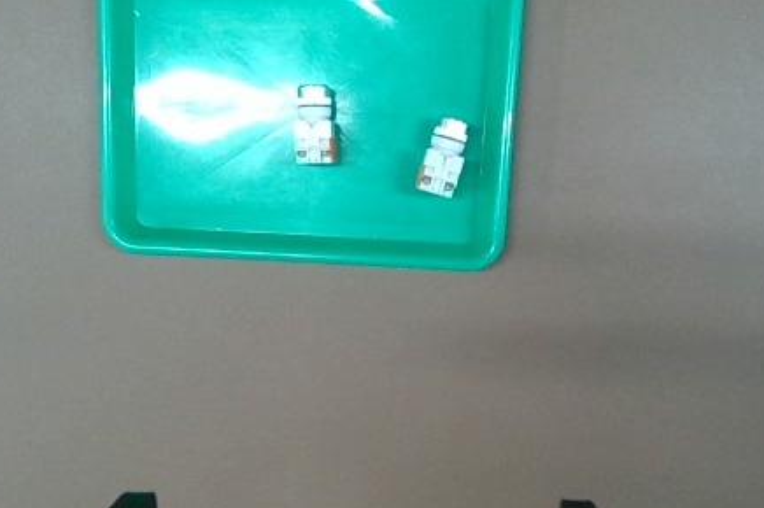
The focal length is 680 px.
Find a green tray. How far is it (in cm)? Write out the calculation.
Position in the image: (214, 25)
Edge pixels: (102, 91), (513, 113)
Size in pixels = √((513 − 102)² + (113 − 91)²) = 412 px
Physical size ≈ 33.7 cm
Depth = focal length × physical size / size in pixels = 680 × 33.7 / 412 = 55.6 cm
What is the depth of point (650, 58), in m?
0.568
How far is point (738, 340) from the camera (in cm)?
61.4
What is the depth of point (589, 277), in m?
0.602
